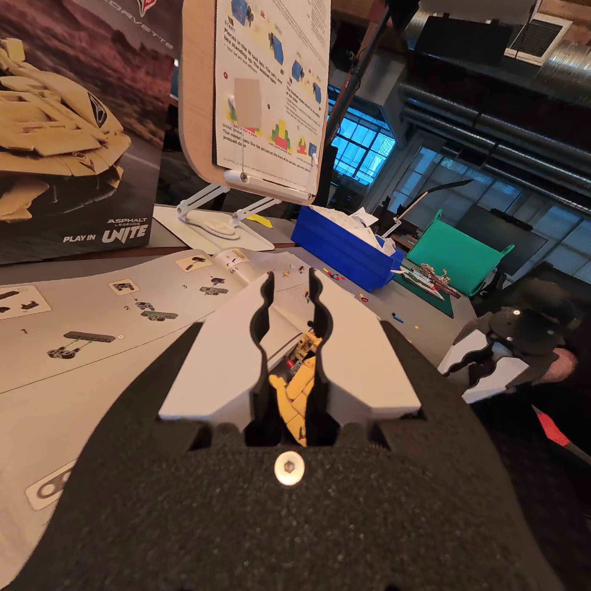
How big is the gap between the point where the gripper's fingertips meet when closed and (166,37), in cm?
27.6

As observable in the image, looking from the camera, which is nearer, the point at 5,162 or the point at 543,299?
the point at 5,162

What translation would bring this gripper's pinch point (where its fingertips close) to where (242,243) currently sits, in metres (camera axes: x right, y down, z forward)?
(-0.109, -0.091, 0.353)

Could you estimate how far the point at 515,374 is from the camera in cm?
31.0

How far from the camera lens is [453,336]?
65.8 centimetres

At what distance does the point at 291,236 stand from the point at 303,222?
0.056 metres

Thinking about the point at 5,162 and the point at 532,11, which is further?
the point at 532,11

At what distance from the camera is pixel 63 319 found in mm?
200

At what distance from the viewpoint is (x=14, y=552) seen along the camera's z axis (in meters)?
0.105

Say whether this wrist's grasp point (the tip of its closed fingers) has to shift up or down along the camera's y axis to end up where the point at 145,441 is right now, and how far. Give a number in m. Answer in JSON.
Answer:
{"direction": "down", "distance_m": 0.048}

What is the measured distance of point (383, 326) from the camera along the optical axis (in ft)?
0.303

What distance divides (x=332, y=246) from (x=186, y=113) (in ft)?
1.406

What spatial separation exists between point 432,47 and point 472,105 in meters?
5.217

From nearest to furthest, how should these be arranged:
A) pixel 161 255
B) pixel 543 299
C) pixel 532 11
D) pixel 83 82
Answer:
1. pixel 83 82
2. pixel 543 299
3. pixel 161 255
4. pixel 532 11

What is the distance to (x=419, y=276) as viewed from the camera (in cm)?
112.8

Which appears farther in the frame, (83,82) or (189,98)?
(189,98)

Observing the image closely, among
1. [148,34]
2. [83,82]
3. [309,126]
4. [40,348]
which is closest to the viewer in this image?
[40,348]

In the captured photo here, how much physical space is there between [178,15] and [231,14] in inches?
3.46

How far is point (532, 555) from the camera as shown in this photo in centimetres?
4.3

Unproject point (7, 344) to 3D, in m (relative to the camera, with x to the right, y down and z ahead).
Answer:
(-0.196, 0.033, 0.169)

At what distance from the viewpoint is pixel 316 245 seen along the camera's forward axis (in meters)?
0.661

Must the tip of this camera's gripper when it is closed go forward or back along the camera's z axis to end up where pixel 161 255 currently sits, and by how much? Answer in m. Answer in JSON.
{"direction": "forward", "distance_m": 0.195}

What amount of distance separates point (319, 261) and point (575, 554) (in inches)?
22.44

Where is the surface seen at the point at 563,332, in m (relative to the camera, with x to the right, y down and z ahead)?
(0.332, 0.046, 0.307)

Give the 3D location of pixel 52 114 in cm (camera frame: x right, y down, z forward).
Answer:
(-19.1, -14.2, 19.5)

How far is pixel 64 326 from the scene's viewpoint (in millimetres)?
196

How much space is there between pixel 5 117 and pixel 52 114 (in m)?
0.029
